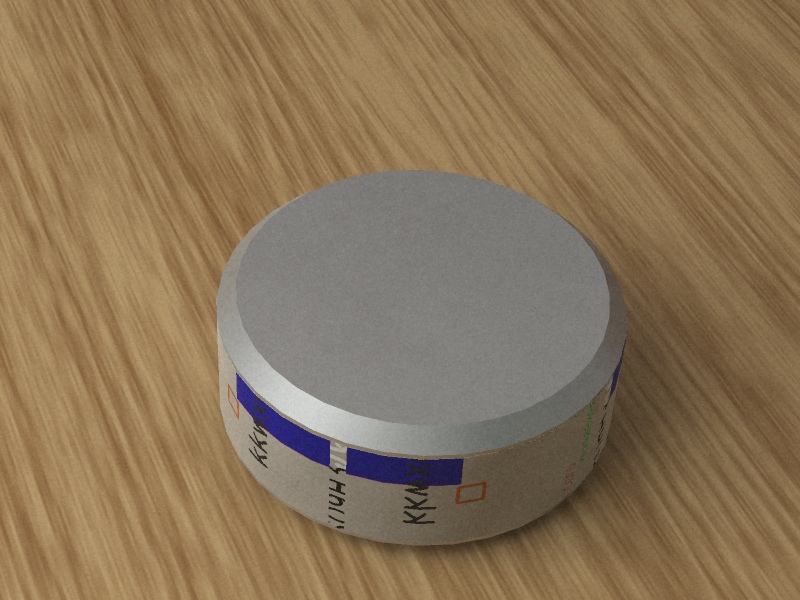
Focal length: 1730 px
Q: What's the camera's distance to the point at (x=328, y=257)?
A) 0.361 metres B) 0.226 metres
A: A
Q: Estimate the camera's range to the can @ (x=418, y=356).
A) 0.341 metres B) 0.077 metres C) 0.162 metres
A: A
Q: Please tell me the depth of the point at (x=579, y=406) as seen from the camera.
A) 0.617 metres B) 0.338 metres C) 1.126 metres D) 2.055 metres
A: B
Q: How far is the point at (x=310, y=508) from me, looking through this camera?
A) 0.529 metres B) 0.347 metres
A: B
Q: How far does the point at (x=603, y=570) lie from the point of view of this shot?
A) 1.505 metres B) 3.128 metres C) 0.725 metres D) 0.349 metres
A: D
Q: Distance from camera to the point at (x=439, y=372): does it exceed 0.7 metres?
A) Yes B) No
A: B
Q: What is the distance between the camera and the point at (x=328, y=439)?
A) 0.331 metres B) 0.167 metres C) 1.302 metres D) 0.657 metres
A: A
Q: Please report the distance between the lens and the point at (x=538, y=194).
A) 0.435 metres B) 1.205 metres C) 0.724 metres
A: A
